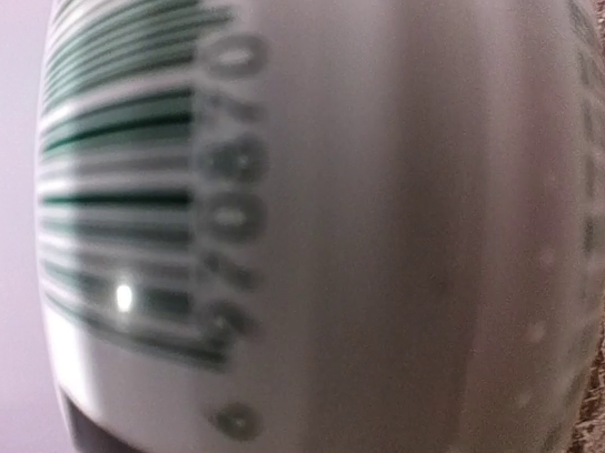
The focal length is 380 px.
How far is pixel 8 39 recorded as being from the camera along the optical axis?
0.46 m

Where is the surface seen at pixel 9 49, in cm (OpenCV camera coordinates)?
(-49.0, -30.9, 46.4)

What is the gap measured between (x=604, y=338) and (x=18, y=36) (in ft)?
2.84

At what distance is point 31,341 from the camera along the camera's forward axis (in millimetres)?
462

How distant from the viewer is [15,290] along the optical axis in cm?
45.8

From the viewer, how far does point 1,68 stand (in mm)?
459

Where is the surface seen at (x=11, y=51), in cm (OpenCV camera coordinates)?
(-48.5, -30.4, 46.6)

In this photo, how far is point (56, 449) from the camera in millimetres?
454

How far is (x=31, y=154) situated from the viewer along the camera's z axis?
48.4cm

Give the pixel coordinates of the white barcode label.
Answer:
(321, 238)

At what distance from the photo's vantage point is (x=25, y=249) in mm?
472

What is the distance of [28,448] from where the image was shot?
431mm
